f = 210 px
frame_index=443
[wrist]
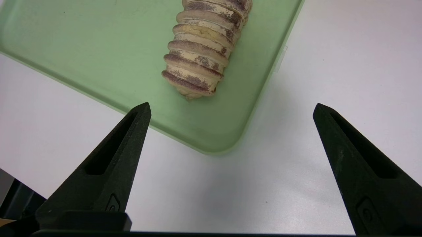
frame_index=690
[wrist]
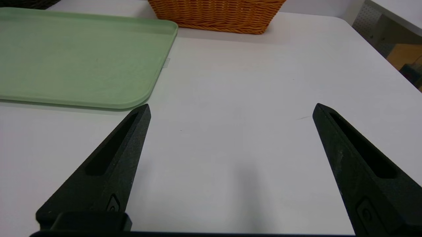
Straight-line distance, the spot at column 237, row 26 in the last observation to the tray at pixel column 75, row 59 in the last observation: 29.6 centimetres.
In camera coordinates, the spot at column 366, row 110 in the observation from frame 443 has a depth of 20.7 centimetres.
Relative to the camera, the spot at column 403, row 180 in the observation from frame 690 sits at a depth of 7.0 centimetres.
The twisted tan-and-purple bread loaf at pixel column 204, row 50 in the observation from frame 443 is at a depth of 19.8 centimetres.
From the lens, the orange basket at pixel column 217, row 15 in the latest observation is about 41.2 centimetres away.
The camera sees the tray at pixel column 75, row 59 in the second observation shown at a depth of 33.0 centimetres.
